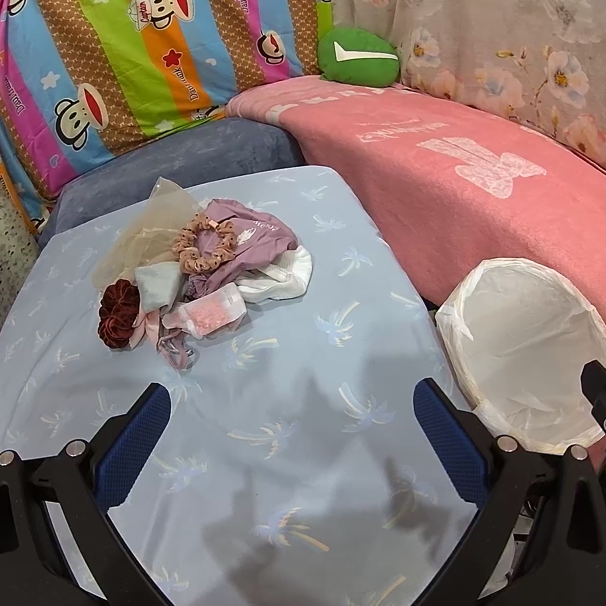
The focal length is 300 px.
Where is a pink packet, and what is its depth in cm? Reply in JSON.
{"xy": [211, 314], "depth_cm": 27.7}
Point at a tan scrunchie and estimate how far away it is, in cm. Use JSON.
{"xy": [204, 242], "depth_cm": 31.0}
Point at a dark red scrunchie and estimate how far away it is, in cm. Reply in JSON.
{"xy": [119, 314], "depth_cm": 27.0}
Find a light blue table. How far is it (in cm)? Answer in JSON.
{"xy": [286, 465], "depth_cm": 20.6}
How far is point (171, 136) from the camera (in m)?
0.886
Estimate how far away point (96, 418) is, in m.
0.240
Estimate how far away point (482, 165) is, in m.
0.428
